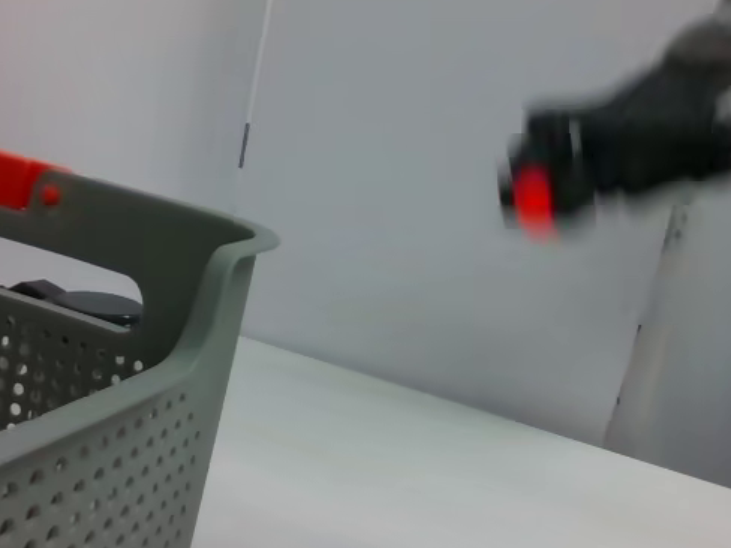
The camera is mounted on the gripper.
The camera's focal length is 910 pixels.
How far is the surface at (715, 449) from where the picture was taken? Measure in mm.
Depth: 821 mm.
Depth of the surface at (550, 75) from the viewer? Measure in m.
0.800 m or so.
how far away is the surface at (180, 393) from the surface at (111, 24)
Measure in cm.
It comes to 40.5 cm.
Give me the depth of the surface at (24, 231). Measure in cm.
40.9 cm from the camera.
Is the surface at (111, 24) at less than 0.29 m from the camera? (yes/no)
No.
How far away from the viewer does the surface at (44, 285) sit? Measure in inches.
Depth: 19.0 in.
